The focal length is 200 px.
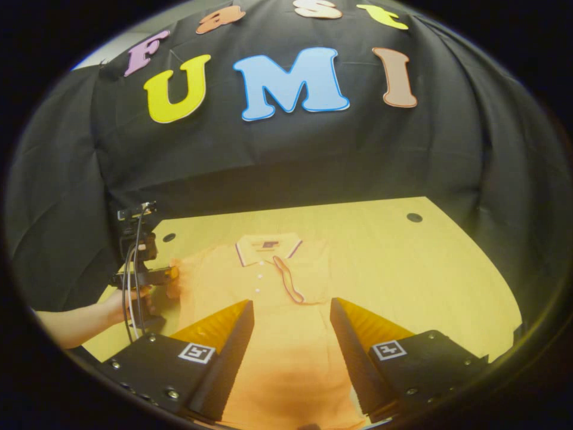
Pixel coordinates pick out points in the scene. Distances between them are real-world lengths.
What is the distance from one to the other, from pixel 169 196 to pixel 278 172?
0.462 m

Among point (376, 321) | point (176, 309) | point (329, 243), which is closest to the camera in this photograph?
point (376, 321)

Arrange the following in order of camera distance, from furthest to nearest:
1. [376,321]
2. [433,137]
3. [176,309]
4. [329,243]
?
[433,137] → [329,243] → [176,309] → [376,321]

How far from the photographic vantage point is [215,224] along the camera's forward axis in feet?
2.009

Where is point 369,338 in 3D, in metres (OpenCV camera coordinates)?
(0.046, 0.077, 0.077)

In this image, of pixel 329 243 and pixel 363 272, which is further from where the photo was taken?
pixel 329 243

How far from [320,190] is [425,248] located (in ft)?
1.311

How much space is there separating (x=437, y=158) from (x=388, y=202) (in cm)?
30.3

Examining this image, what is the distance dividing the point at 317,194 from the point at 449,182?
22.20 inches

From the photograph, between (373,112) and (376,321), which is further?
(373,112)

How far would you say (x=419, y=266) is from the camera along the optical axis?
33.9cm

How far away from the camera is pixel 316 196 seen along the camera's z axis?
0.657 m

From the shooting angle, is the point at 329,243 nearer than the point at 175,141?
Yes

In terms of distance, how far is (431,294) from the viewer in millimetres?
267

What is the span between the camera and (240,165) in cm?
61.0

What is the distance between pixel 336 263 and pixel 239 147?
495mm

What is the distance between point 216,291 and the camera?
0.352m

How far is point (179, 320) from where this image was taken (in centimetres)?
27.3

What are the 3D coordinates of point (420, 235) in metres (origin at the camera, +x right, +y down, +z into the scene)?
(0.367, 0.061, 0.428)

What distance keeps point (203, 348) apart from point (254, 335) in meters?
0.247

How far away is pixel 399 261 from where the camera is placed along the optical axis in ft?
1.211

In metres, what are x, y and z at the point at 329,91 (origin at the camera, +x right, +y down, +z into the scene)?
(0.134, -0.445, 0.476)

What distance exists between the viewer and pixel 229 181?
2.099 feet
